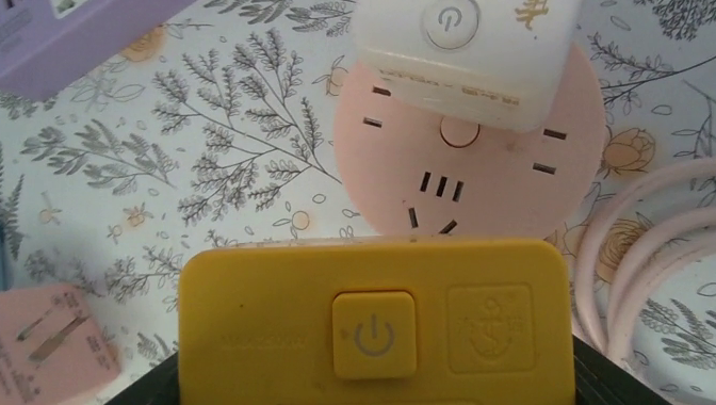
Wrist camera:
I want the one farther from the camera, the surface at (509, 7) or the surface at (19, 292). the surface at (19, 292)
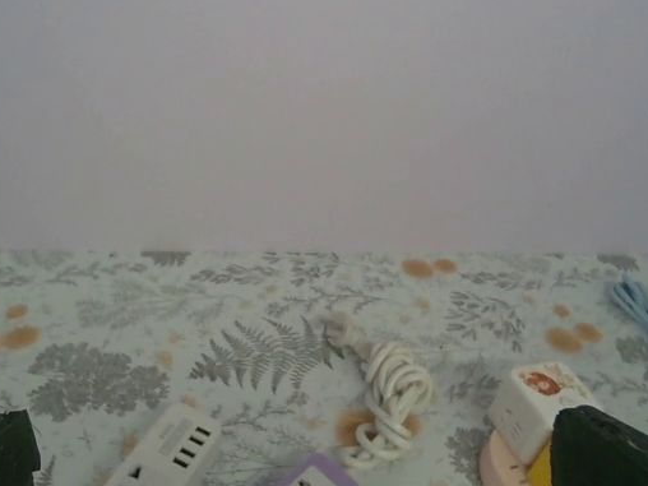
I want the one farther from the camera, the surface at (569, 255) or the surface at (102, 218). the surface at (569, 255)
